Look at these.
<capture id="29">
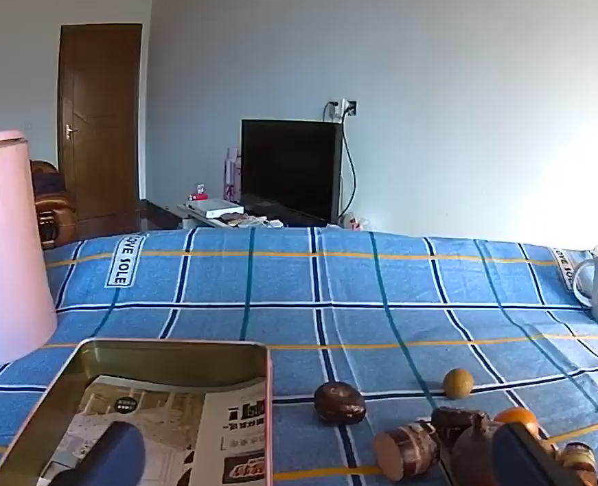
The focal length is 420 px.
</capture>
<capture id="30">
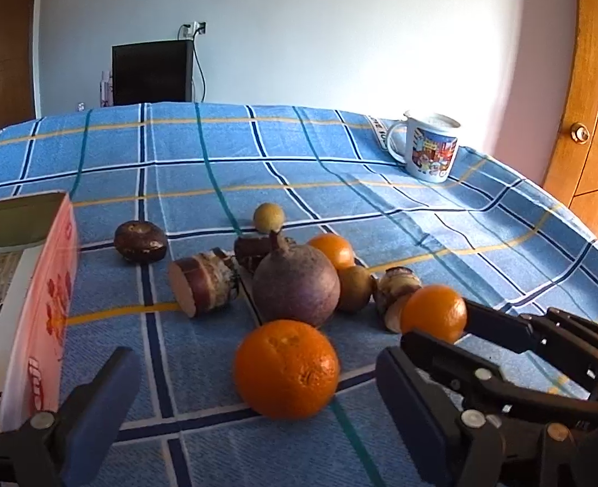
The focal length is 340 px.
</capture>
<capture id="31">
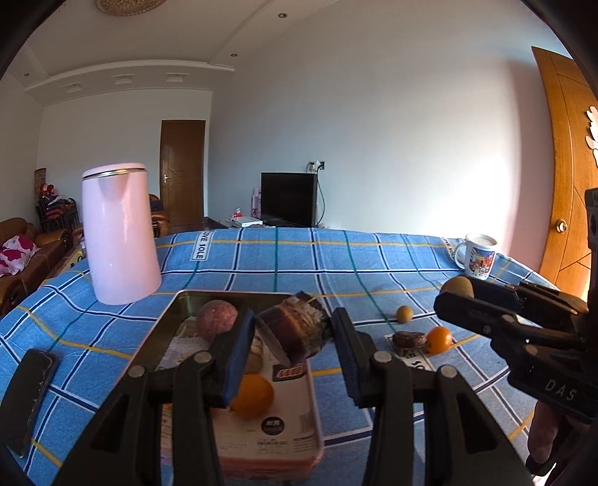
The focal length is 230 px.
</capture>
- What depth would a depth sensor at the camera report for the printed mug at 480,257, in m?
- Maybe 0.41 meters.
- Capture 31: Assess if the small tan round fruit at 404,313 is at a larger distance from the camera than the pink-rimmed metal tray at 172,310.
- yes
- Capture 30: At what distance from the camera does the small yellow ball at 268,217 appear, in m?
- Close to 0.27 meters.
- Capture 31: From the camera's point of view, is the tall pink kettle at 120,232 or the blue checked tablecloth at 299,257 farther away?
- The blue checked tablecloth is deeper.
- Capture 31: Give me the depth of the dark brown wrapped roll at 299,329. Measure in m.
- The dark brown wrapped roll at 299,329 sits about 0.10 meters away.
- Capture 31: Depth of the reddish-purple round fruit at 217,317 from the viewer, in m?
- Its depth is about 0.22 meters.
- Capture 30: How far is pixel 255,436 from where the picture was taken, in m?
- I'd estimate 0.13 meters.
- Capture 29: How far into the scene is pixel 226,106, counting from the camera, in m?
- Its depth is about 2.76 meters.
